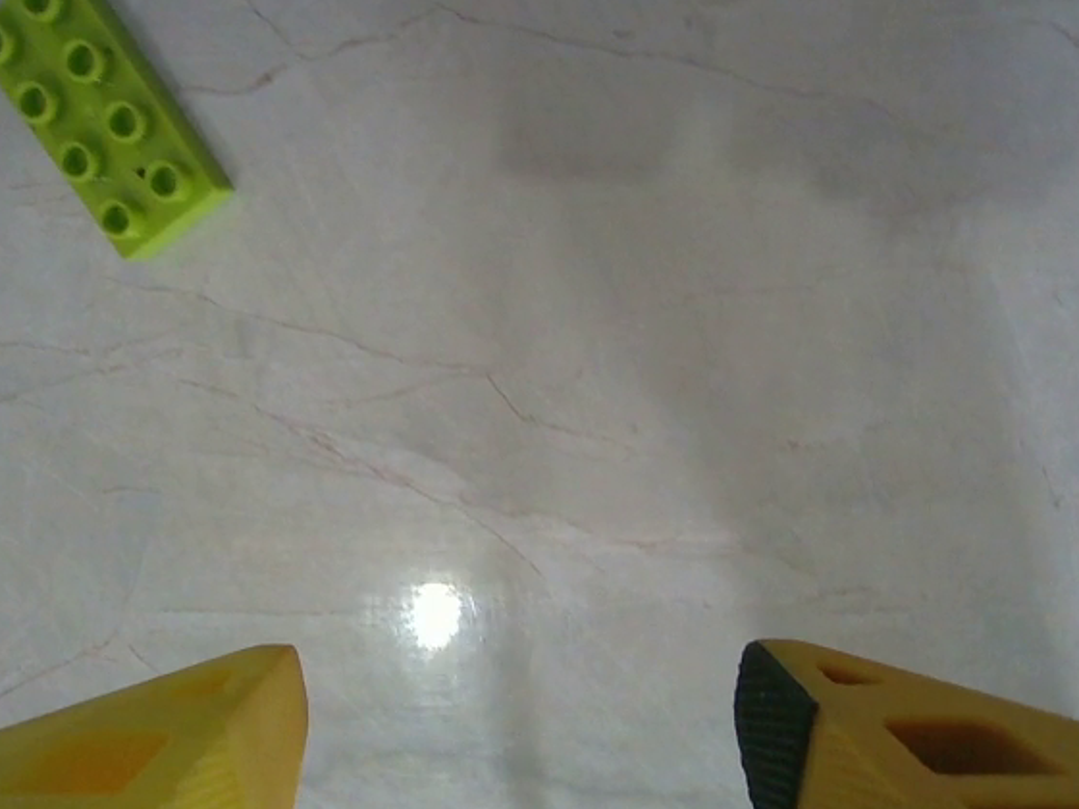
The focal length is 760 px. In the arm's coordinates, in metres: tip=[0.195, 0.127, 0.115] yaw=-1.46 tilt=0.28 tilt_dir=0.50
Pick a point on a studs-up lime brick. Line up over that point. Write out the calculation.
Studs-up lime brick: pixel (52, 41)
Spot straight below the gripper: (563, 454)
Offset right in the image ≈ -0.119 m
Offset up in the image ≈ 0.101 m
Image right, in the arm's axes = (cos(yaw), sin(yaw)) = (cos(-1.46), sin(-1.46)) = (0.111, -0.994)
Image up, in the arm's axes = (-sin(yaw), cos(yaw)) = (0.994, 0.111)
Move = offset right · image right + offset up · image up = -0.119 · (0.111, -0.994) + 0.101 · (0.994, 0.111) = (0.087, 0.129) m
Target = tip + move = (0.195, 0.127) + (0.087, 0.129) = (0.282, 0.256) m
Length of the move = √(0.087² + 0.129²) = 0.156 m
Lined up before moving (within 0.02 m)? 0.156 ≥ 0.02, so no
